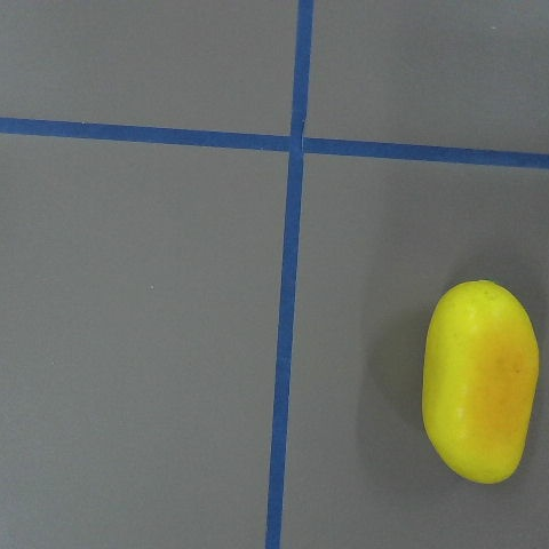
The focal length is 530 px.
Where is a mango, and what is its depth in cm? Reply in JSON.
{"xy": [480, 381], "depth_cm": 29.3}
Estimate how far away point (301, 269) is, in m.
0.346
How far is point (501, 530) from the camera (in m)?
0.357
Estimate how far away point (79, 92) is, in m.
0.339
